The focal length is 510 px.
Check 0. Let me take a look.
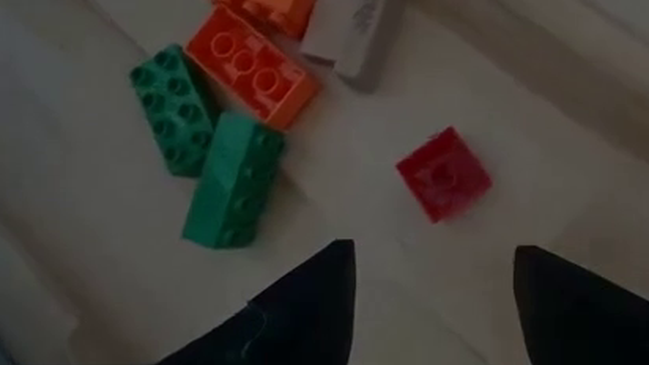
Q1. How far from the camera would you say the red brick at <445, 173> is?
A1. 224 mm

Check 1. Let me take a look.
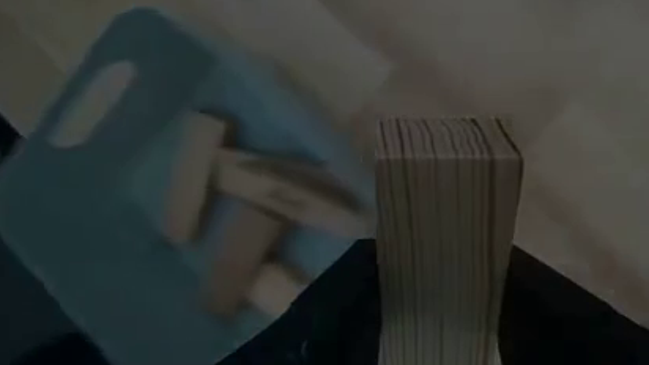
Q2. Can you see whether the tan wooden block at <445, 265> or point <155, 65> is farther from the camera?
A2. point <155, 65>

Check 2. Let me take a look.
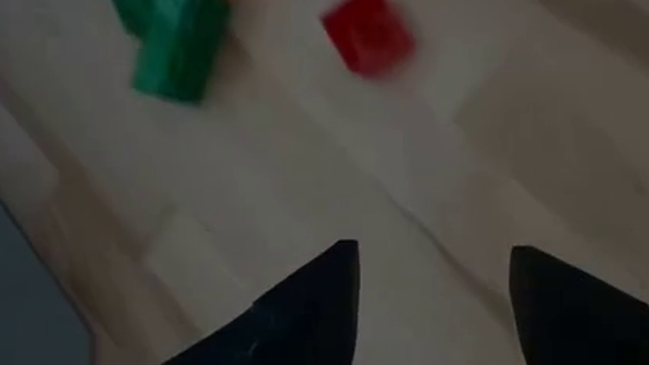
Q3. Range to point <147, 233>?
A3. 316 mm

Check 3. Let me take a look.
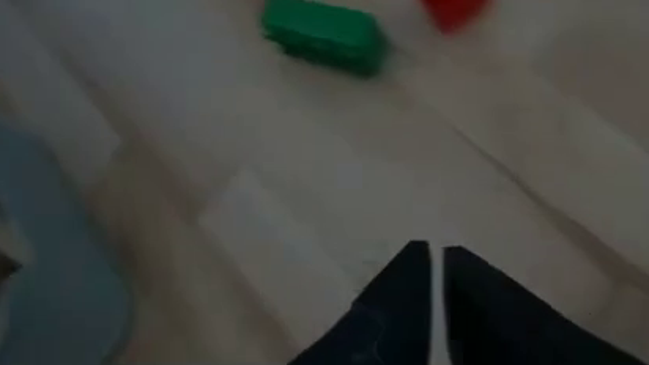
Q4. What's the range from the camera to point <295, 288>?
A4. 269 mm

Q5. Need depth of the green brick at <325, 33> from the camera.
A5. 260 mm

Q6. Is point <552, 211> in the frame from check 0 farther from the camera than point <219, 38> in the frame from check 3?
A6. no

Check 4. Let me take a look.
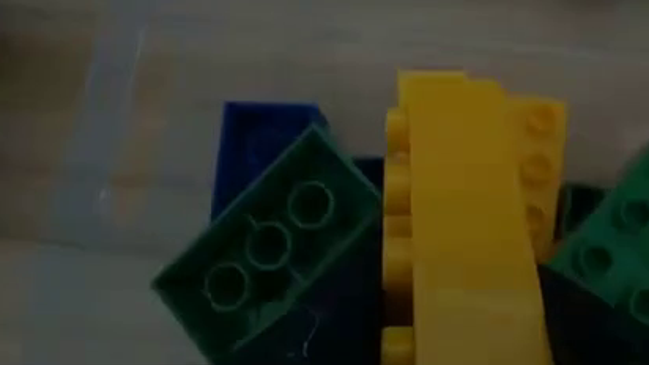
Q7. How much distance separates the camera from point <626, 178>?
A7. 122 mm

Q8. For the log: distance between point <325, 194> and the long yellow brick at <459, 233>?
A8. 59 mm

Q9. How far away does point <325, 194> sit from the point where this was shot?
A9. 139 mm

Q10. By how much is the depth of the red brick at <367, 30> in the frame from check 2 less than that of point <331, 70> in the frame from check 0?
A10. 37 mm

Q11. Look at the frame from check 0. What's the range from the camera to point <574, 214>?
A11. 222 mm

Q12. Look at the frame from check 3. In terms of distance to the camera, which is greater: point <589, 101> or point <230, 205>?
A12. point <230, 205>

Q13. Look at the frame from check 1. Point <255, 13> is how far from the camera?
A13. 291 mm

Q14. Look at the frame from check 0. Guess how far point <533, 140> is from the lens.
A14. 231 mm

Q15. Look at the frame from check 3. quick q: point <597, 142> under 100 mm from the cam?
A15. no

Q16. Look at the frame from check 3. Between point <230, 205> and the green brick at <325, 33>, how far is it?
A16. 109 mm

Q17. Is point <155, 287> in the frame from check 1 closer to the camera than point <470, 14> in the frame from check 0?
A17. no

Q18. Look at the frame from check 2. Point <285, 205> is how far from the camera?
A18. 278 mm

